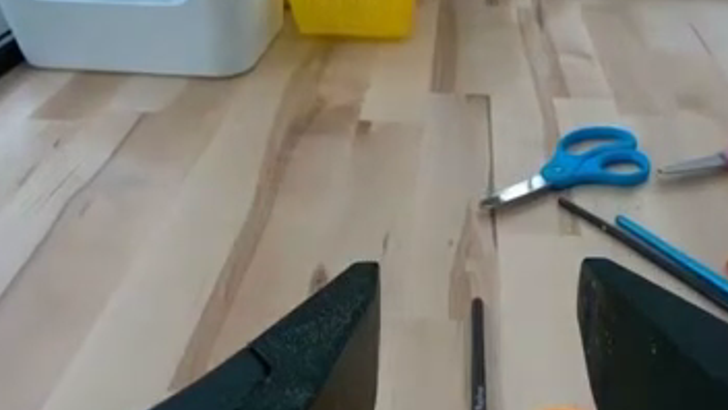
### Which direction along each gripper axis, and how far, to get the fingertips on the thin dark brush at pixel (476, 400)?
right: 0.4 inches, down: 4.5 inches, forward: 4.5 inches

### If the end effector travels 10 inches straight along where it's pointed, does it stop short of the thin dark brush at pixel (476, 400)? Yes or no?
no

